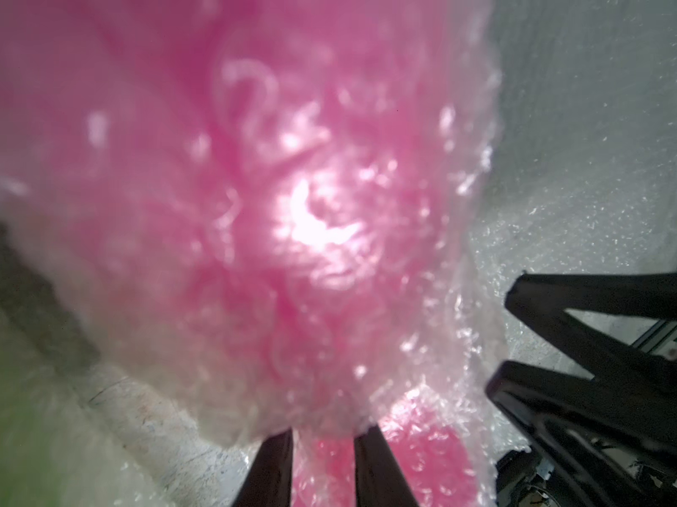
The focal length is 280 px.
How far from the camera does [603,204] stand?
24.1 centimetres

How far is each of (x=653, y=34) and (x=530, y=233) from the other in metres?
0.151

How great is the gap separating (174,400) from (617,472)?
0.525 feet

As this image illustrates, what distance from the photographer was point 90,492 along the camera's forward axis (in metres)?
0.108

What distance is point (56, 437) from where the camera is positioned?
99 millimetres

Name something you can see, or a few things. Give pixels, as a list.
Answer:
- bubble wrap (423, 306)

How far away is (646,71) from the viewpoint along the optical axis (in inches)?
8.62

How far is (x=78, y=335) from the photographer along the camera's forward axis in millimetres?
95

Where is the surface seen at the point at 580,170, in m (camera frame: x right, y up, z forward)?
(0.169, 0.055, 0.213)

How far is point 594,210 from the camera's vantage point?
0.238 meters

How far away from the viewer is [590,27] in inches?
7.08

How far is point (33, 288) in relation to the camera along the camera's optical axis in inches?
3.35

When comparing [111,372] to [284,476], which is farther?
[111,372]

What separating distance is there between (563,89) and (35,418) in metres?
0.300

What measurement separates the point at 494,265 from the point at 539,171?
6.3 cm

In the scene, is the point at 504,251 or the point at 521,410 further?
the point at 504,251

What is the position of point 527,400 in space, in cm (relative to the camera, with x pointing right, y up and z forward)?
(6.3, -4.6, 9.8)

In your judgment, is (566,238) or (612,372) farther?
(566,238)
